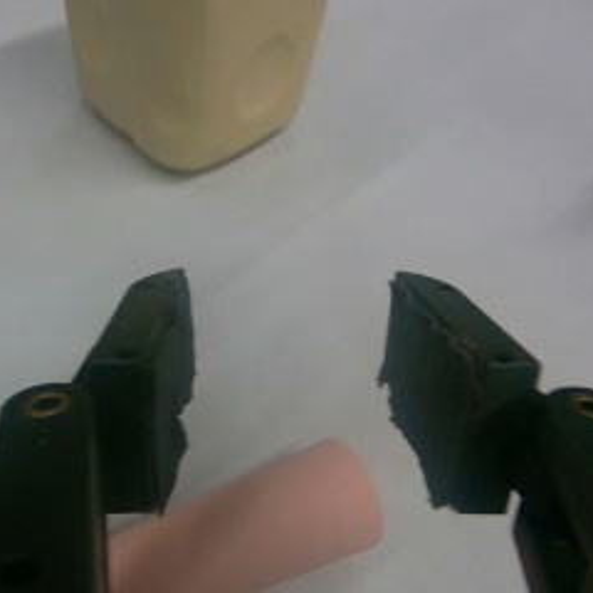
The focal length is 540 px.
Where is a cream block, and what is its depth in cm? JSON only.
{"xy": [191, 65], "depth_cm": 18.0}
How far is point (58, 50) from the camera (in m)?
0.27
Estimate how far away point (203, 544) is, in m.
0.13
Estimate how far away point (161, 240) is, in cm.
21.0
